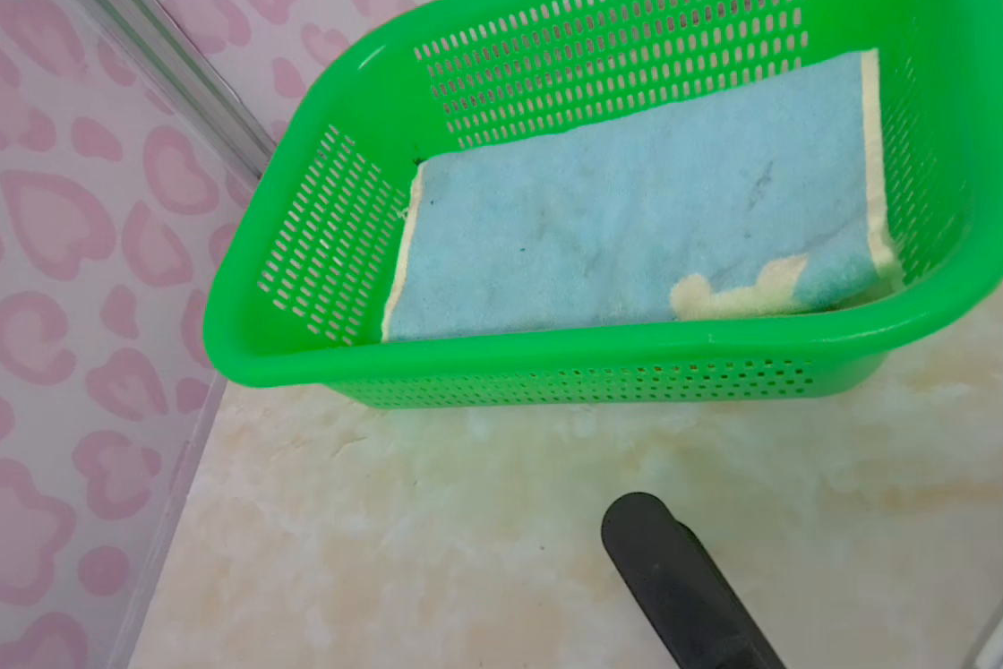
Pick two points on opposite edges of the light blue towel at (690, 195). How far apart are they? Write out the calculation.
True span ≈ 24.6 cm
Opposite edges: (407, 225), (881, 176)
Span in the image = √((881 - 407)² + (225 - 176)²) = 477 px
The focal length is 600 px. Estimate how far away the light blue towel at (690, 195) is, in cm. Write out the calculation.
Depth = focal length × true span / span in the image = 600 × 24.6 / 477 = 30.9 cm
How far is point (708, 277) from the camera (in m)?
0.27
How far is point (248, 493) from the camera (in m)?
0.39
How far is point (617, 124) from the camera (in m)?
0.34
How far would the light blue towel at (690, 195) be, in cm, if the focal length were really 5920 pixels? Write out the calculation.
Depth = focal length × true span / span in the image = 5920 × 24.6 / 477 = 305.3 cm
